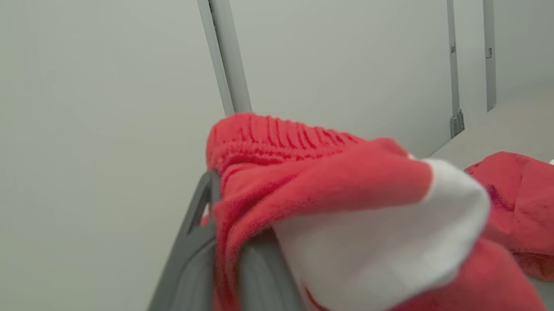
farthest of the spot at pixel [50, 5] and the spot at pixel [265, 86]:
the spot at pixel [265, 86]
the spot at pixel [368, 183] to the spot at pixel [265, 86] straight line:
0.750 meters
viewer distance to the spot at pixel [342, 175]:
0.083 meters
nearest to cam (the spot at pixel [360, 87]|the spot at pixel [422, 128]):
the spot at pixel [360, 87]
